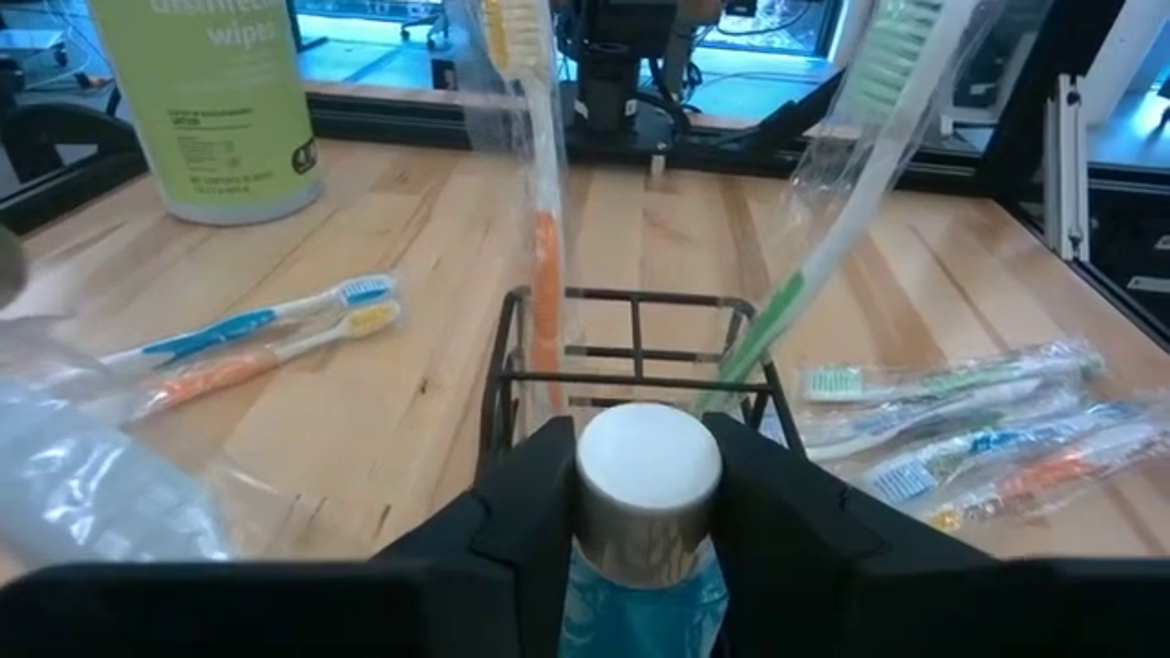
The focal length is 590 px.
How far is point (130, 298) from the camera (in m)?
0.34
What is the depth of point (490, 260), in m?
0.39
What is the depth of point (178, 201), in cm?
40.0
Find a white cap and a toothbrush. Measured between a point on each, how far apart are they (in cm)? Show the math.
White cap: at (648, 450), depth: about 9.1 cm
Toothbrush: at (359, 291), depth: about 33.2 cm
Offset in the image plane: about 14.4 cm
Depth offset = 33.2 - 9.1 = 24.1 cm
Straight-line distance = sqrt(offset in the image plane^2 + depth offset^2) = sqrt(14.4^2 + 24.1^2) = 28.1 cm
